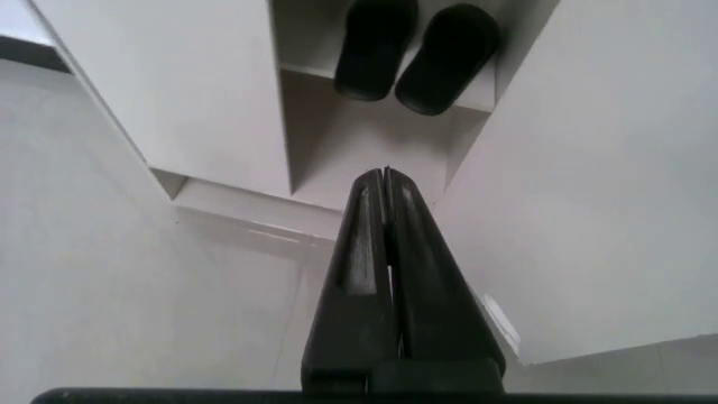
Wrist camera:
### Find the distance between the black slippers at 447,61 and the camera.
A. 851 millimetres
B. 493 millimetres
B. 493 millimetres

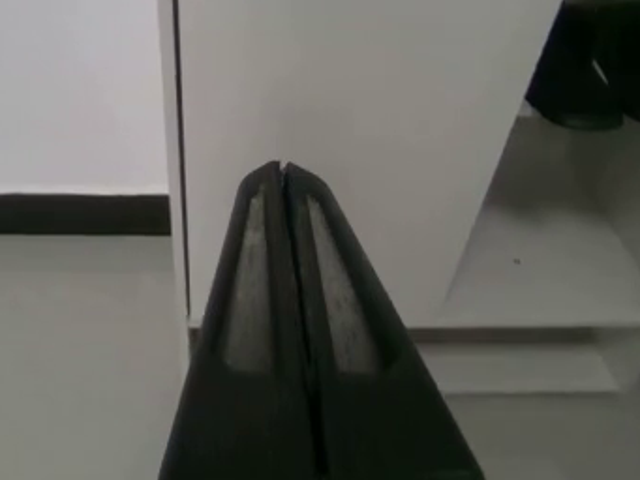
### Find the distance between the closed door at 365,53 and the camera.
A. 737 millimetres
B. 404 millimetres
B. 404 millimetres

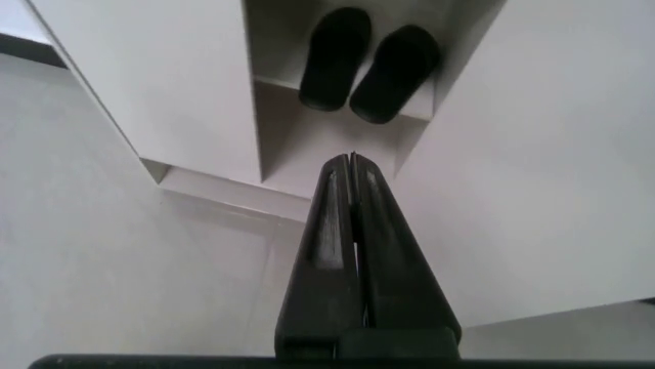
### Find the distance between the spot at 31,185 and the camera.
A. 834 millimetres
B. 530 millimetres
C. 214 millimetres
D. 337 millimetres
A. 834 millimetres

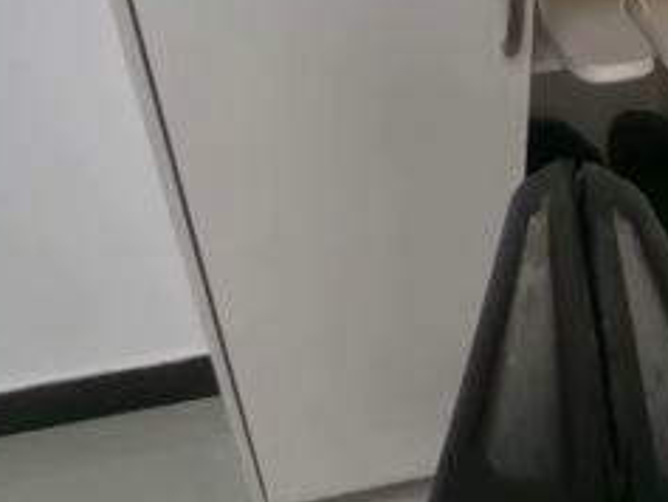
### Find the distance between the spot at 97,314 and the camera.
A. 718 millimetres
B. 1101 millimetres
B. 1101 millimetres

